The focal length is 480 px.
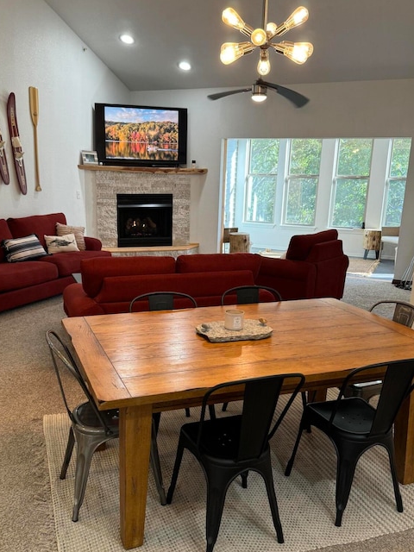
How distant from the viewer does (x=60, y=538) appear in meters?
2.01

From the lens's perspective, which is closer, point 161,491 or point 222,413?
point 161,491

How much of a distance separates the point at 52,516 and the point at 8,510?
218 mm

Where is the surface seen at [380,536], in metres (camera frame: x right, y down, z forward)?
(0.78, 1.17, 2.15)

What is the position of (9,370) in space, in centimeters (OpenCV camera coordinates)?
(-156, 74, 370)

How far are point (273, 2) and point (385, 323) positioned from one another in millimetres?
4425

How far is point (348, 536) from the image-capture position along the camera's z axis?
213 cm

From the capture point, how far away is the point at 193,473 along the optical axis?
251cm

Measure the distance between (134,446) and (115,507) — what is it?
0.55 metres

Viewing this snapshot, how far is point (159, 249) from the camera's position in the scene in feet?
27.1

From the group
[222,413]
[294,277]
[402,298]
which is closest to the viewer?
[222,413]

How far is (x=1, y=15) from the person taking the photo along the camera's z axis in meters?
5.88

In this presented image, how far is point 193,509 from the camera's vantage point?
224 centimetres

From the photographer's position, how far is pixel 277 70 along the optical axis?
293 inches

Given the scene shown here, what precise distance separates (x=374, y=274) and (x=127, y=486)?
23.6ft

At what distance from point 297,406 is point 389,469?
2.62ft

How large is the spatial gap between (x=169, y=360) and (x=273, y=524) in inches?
34.7

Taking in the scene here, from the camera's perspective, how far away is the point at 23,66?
6.32 meters

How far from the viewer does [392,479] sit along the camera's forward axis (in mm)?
2351

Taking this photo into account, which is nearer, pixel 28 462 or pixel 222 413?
pixel 28 462

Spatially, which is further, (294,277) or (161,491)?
(294,277)

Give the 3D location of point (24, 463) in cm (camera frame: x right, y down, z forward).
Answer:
(-99, 102, 254)

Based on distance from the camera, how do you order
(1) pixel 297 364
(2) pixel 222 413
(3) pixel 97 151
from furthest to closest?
(3) pixel 97 151
(2) pixel 222 413
(1) pixel 297 364
